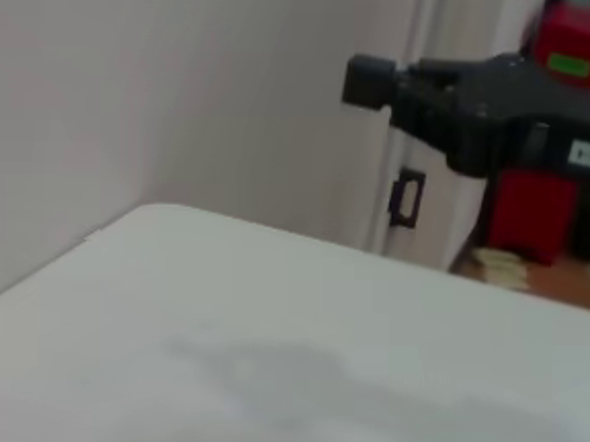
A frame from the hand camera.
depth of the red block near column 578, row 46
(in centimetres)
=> 284.0 centimetres
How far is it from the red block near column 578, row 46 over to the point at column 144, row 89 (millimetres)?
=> 2232 millimetres
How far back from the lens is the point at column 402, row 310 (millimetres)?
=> 713 millimetres
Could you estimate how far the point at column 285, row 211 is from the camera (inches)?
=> 45.4 inches
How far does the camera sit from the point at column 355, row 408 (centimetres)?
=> 59.0 centimetres
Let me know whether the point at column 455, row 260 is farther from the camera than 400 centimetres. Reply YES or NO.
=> NO
